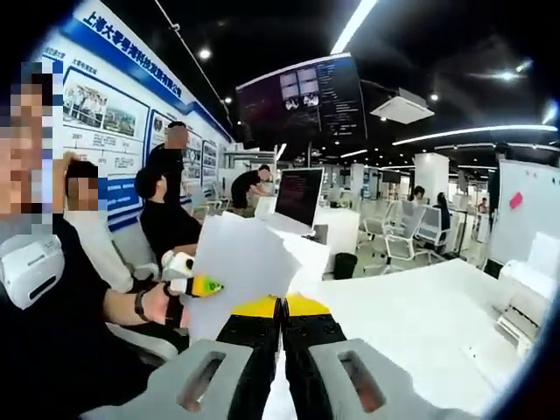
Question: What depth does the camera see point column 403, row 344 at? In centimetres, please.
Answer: Somewhere near 26.8 centimetres.

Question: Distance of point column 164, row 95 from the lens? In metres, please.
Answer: About 1.532 metres from the camera.

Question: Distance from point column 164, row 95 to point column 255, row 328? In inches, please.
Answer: Looks like 97.2 inches.

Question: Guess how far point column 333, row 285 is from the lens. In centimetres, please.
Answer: It's roughly 56.6 centimetres from the lens.

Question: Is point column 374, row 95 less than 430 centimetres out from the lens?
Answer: Yes.

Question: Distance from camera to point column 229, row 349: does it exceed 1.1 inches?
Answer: Yes.

